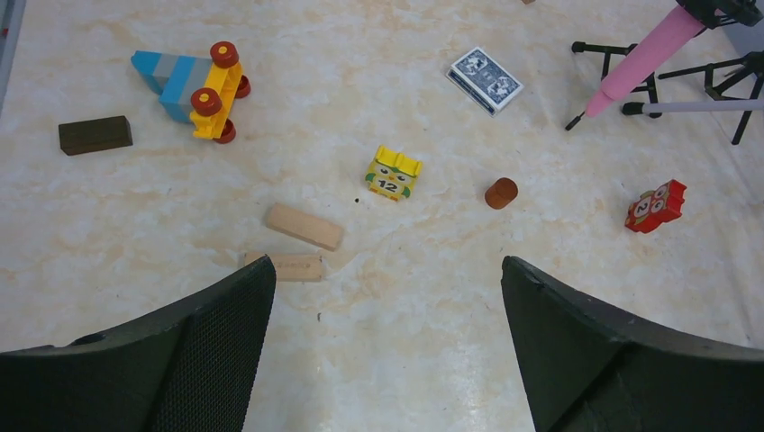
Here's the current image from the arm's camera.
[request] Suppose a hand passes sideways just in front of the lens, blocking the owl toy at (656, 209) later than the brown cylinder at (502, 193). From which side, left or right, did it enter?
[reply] Left.
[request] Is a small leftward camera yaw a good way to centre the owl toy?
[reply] No.
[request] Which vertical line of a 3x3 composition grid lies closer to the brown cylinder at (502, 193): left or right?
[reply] Right.
